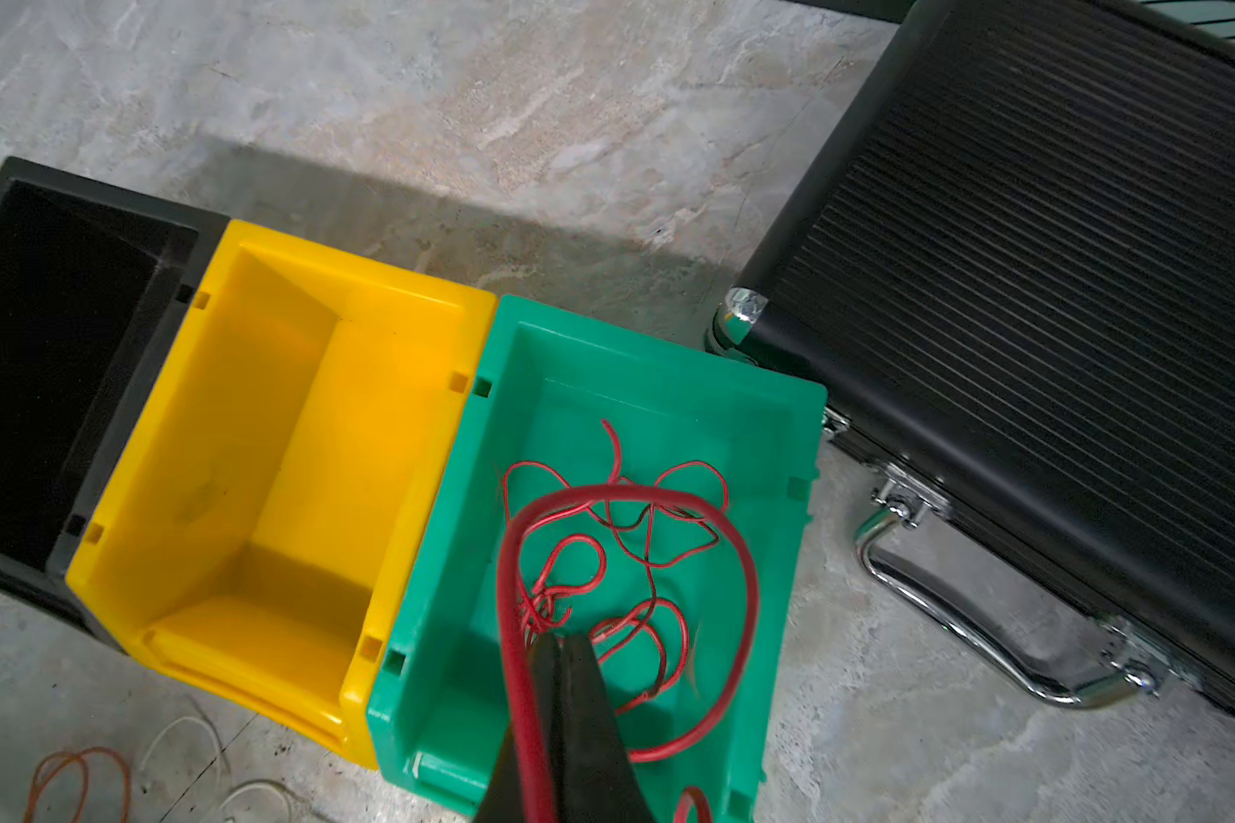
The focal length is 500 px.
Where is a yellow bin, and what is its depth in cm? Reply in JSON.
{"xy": [241, 563], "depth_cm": 24.7}
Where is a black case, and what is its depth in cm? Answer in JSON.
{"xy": [997, 266], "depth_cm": 18.6}
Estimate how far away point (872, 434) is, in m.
0.191
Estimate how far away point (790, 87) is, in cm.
28.3
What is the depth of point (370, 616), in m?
0.167
